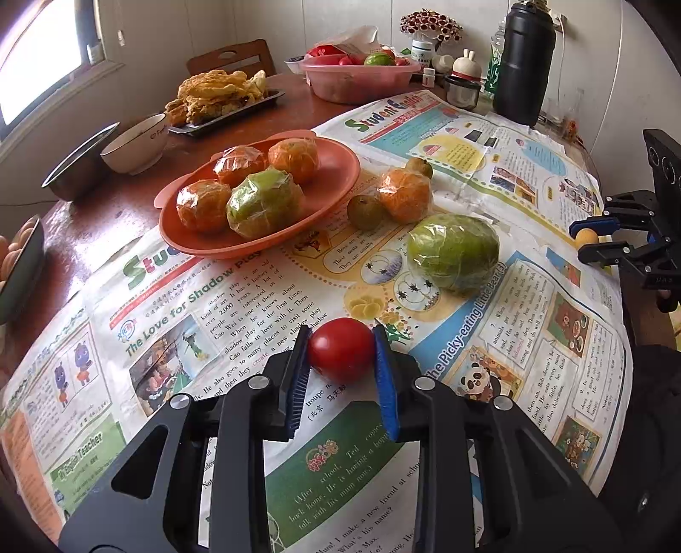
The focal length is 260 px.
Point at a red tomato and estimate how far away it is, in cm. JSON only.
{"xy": [341, 348], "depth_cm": 10.3}
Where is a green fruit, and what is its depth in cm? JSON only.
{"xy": [455, 250], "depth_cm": 12.1}
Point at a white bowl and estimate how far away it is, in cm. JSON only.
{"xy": [135, 150], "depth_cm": 23.5}
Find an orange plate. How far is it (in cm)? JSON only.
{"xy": [336, 175], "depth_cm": 19.8}
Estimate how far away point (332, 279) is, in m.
0.153
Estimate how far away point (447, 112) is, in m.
0.342
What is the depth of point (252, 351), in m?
0.125
